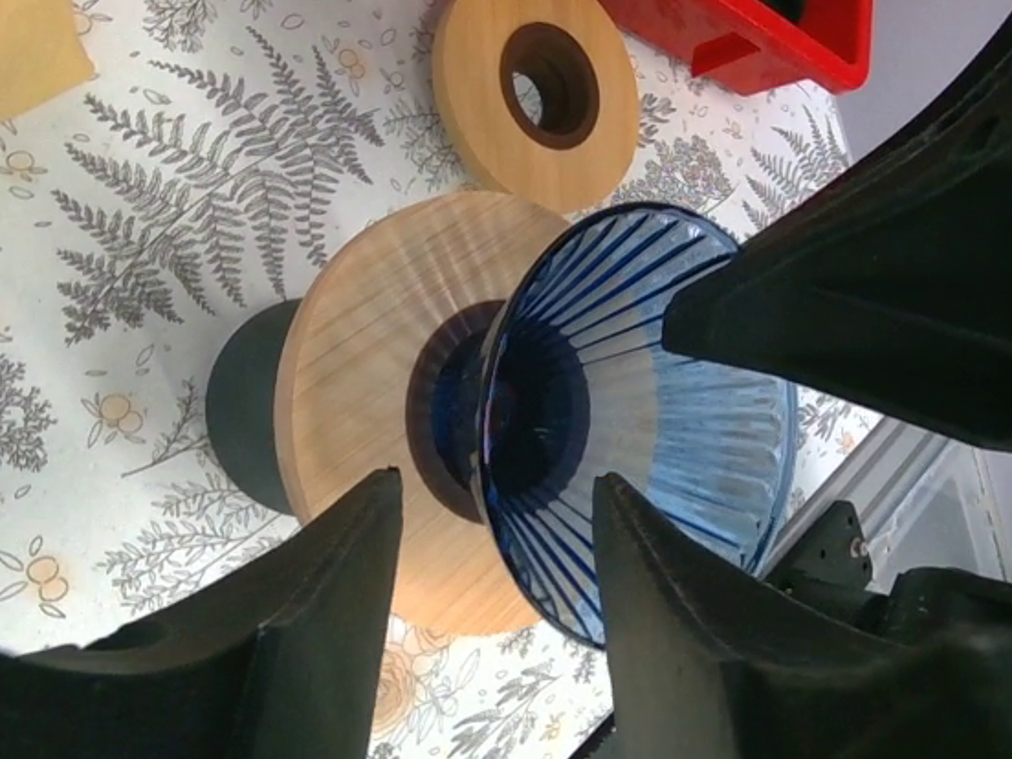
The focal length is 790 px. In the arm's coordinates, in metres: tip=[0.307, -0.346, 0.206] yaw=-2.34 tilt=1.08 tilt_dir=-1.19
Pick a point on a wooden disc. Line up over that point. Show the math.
Wooden disc: at (525, 24)
Where the gripper would land: (195, 460)
Error right in the picture ≈ 0.135 m
Error up in the picture ≈ 0.203 m
Picture right, in the arm's axes = (cos(yaw), sin(yaw)) = (cos(-2.34), sin(-2.34)) = (-0.696, -0.718)
Picture up, in the arm's axes = (-sin(yaw), cos(yaw)) = (0.718, -0.696)
Move = error right × picture right + error up × picture up = 0.135 × (-0.696, -0.718) + 0.203 × (0.718, -0.696) = (0.052, -0.238) m
Target = tip + move = (0.307, -0.346) + (0.052, -0.238) = (0.359, -0.584) m
Length of the move = √(0.052² + (-0.238)²) = 0.244 m
Lined up to begin with (within 0.02 m)? 0.244 ≥ 0.02, so no
